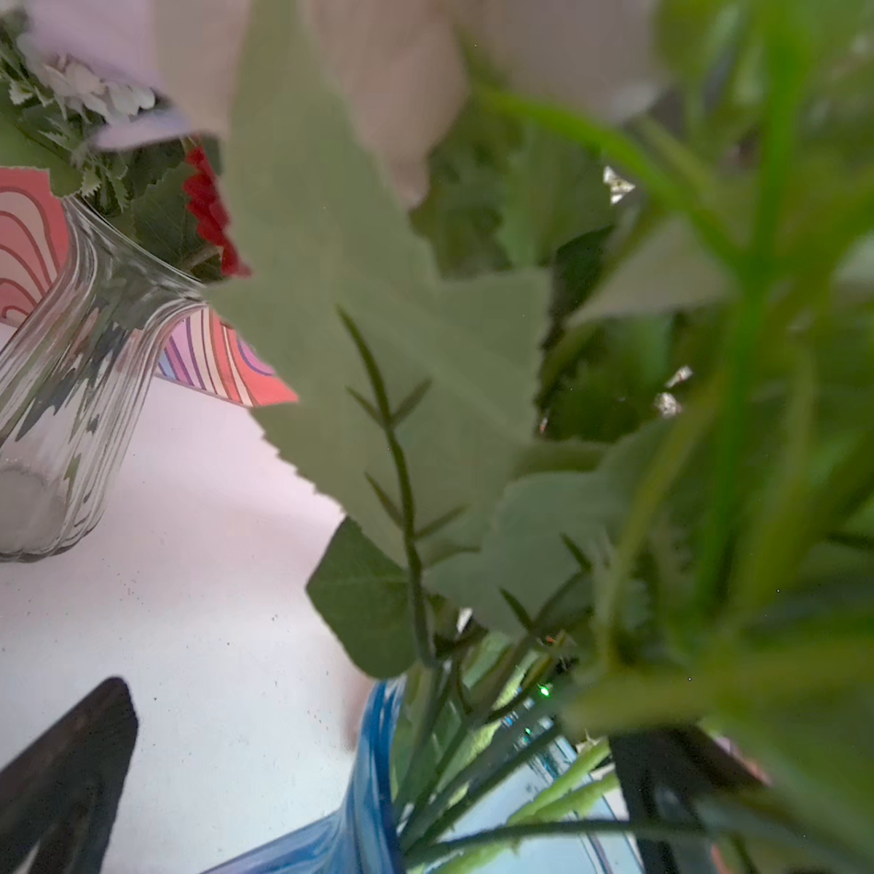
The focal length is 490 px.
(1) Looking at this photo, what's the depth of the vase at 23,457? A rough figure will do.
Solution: Approx. 281 mm
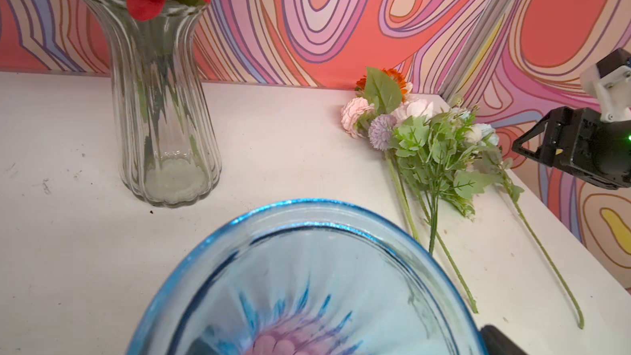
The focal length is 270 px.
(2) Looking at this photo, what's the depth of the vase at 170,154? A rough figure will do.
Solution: Approx. 276 mm
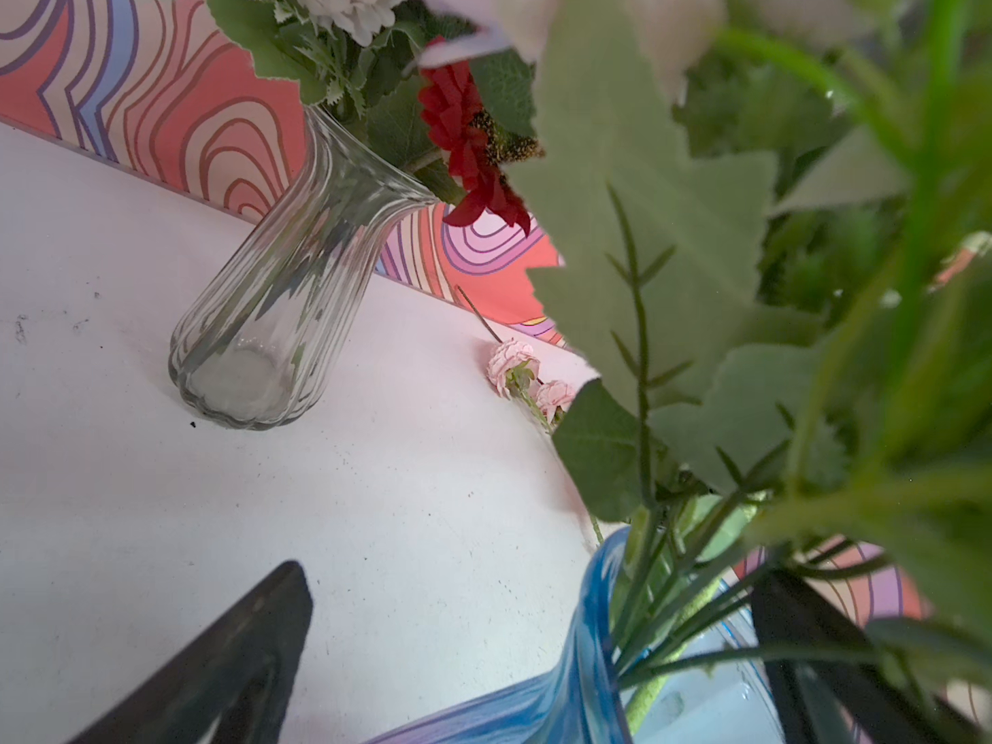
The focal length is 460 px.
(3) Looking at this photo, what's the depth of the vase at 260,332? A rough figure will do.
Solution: Approx. 294 mm
